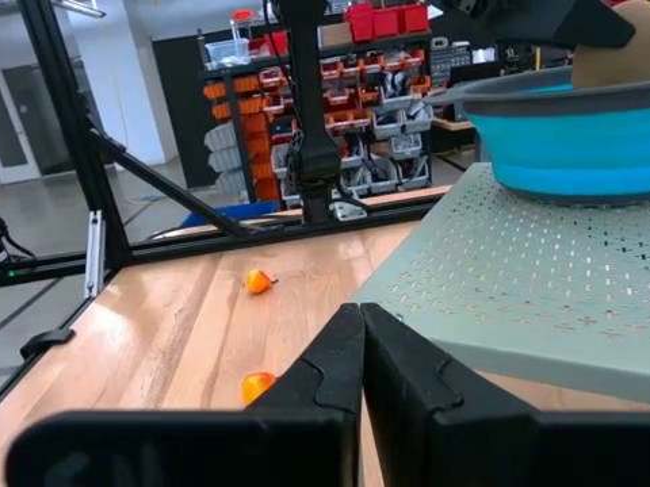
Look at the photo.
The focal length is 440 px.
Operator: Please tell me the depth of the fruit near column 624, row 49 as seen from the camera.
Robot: Approximately 0.9 feet.
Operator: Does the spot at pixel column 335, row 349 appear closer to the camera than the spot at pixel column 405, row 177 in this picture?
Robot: yes
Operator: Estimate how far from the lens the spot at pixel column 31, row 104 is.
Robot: 15.8 feet.
